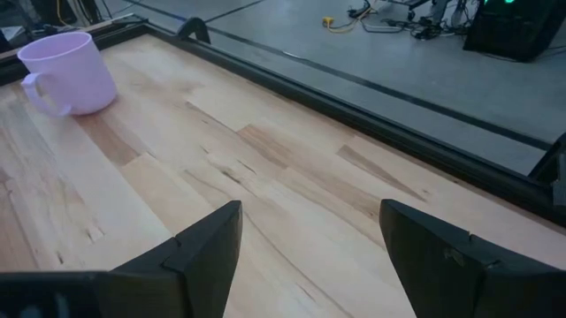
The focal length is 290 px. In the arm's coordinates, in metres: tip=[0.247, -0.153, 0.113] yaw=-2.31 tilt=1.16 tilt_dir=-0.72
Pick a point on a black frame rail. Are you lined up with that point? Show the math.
Black frame rail: pixel (535, 193)
Going straight down, the gripper lands: below the picture
Error right in the picture ~ 0.203 m
Error up in the picture ~ 0.093 m
Picture right, in the arm's axes = (cos(yaw), sin(yaw)) = (cos(-2.31), sin(-2.31)) = (-0.674, -0.739)
Picture up, in the arm's axes = (-sin(yaw), cos(yaw)) = (0.739, -0.674)
Move = error right * picture right + error up * picture up = 0.203 * (-0.674, -0.739) + 0.093 * (0.739, -0.674) = (-0.068, -0.213) m
Goal = tip + move = (0.247, -0.153) + (-0.068, -0.213) = (0.179, -0.366) m
Length of the move = sqrt((-0.068)**2 + (-0.213)**2) = 0.224 m
Lined up (within 0.02 m)? 0.224 >= 0.02, so no
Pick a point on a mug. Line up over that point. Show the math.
Mug: pixel (62, 57)
Going straight down, the gripper lands: below the picture
Error right in the picture ~ -0.286 m
Error up in the picture ~ 0.270 m
Picture right, in the arm's axes = (cos(yaw), sin(yaw)) = (cos(-2.31), sin(-2.31)) = (-0.674, -0.739)
Picture up, in the arm's axes = (-sin(yaw), cos(yaw)) = (0.739, -0.674)
Move = error right * picture right + error up * picture up = -0.286 * (-0.674, -0.739) + 0.270 * (0.739, -0.674) = (0.392, 0.029) m
Goal = tip + move = (0.247, -0.153) + (0.392, 0.029) = (0.639, -0.124) m
Length of the move = sqrt(0.392**2 + 0.029**2) = 0.393 m
Lined up to begin with (within 0.02 m)? 0.393 >= 0.02, so no
